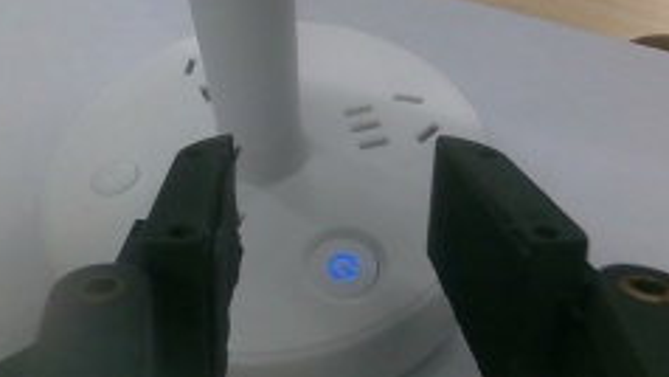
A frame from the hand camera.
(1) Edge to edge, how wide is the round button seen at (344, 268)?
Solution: 1.4 centimeters
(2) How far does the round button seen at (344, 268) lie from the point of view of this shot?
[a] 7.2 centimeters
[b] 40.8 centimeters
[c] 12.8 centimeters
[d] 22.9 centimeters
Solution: [c]
